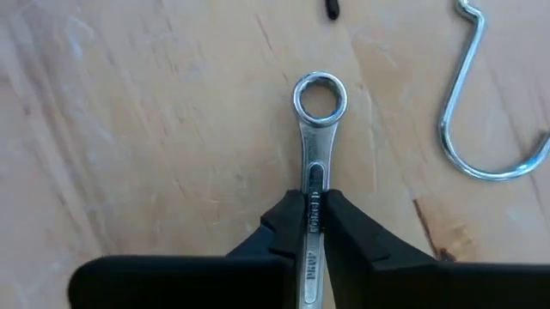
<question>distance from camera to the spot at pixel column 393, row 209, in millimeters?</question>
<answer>106</answer>
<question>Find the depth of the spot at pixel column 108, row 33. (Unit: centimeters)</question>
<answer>10.6</answer>
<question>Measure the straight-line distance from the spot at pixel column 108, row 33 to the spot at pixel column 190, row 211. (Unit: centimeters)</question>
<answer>7.6</answer>
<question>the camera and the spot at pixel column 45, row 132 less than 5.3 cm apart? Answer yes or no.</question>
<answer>No.</answer>
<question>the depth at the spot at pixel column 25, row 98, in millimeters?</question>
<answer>110</answer>
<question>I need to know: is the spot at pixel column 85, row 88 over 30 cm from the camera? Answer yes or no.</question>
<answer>No.</answer>
